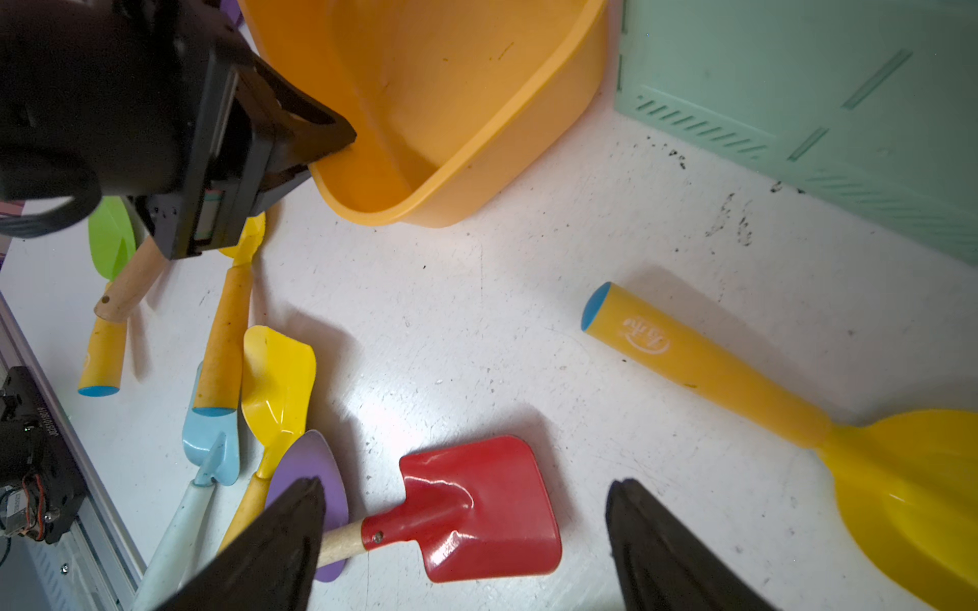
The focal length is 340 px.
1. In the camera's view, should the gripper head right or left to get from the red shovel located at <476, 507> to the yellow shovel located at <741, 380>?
Right.
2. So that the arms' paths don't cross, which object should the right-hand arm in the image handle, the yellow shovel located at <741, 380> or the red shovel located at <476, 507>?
The yellow shovel.
